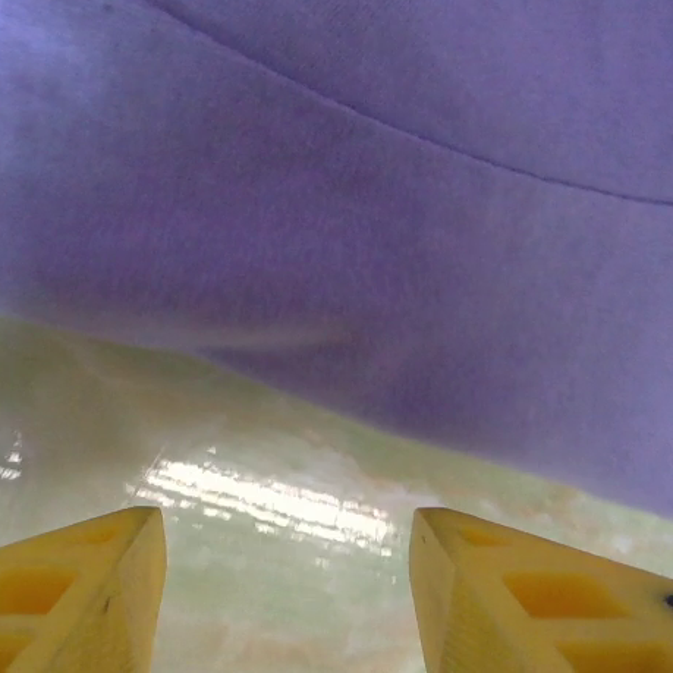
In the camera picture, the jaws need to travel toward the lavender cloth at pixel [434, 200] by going up.
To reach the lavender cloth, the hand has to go right.
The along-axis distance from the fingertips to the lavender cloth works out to 3.8 cm.
